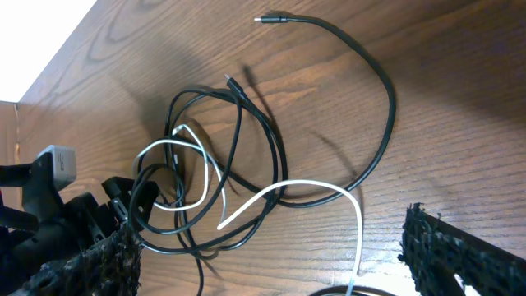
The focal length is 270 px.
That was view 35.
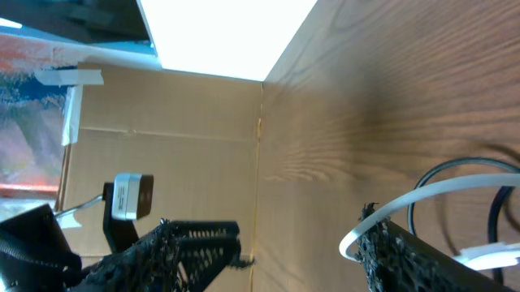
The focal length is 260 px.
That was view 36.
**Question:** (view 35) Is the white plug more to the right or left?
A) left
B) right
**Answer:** A) left

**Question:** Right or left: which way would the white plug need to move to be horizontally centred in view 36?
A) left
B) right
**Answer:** B) right

